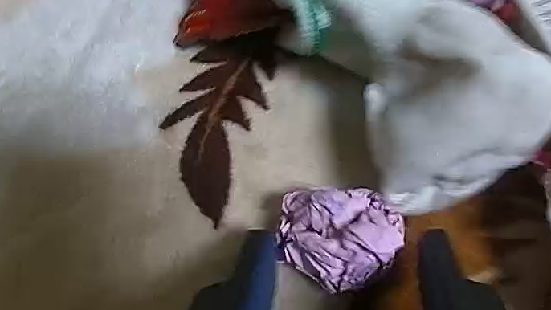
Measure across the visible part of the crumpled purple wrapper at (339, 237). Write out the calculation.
Actual size ≈ 2.8 cm
Edges: (338, 294), (341, 189)
Size in the image = √((341 - 338)² + (294 - 189)²) = 105 px
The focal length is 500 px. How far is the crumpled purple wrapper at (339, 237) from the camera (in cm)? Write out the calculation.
Distance = focal length × actual size / size in the image = 500 × 2.8 / 105 = 13.3 cm
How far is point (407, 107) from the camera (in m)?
0.129
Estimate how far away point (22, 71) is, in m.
0.130
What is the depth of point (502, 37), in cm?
13.0
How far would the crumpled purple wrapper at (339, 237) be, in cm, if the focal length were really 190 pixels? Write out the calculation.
Distance = focal length × actual size / size in the image = 190 × 2.8 / 105 = 5.1 cm
